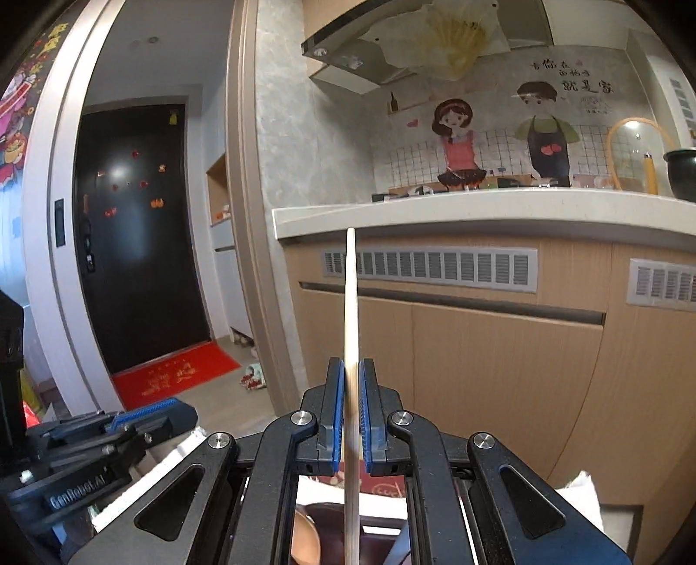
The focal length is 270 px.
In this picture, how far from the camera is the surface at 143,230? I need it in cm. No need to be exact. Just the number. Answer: 164
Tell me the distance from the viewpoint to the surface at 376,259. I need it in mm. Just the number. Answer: 662
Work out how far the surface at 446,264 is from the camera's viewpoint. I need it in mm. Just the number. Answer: 533
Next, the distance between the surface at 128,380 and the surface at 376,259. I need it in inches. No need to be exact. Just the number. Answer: 81
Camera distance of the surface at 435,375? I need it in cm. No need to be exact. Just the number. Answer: 62
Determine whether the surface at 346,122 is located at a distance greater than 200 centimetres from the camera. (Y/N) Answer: N
